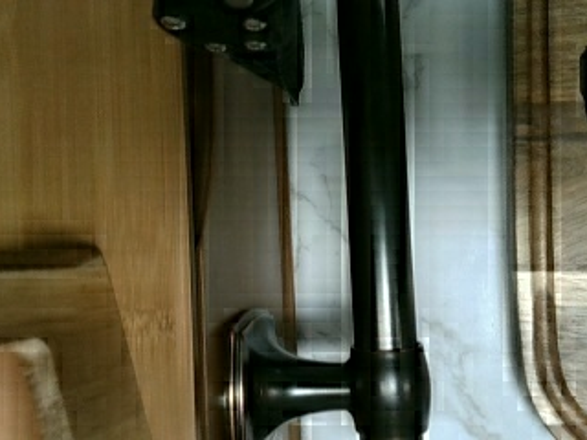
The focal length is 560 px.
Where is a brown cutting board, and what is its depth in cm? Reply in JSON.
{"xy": [10, 297], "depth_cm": 11.7}
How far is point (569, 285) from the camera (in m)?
0.241
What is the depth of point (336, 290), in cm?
27.3
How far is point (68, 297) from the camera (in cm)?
13.5
